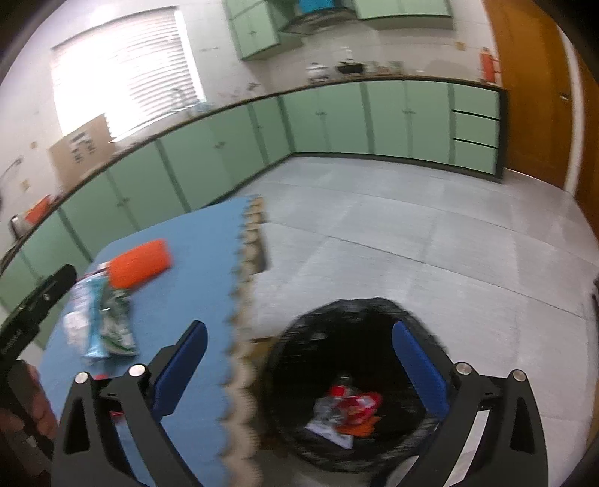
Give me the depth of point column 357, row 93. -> Estimated at 155.4 centimeters.
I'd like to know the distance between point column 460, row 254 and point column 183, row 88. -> The distance is about 267.5 centimeters.
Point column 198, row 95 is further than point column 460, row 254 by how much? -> It's 93.2 centimeters farther away.
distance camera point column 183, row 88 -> It's roughly 165.0 centimeters from the lens.
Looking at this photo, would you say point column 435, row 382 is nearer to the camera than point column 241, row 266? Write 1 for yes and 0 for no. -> 1
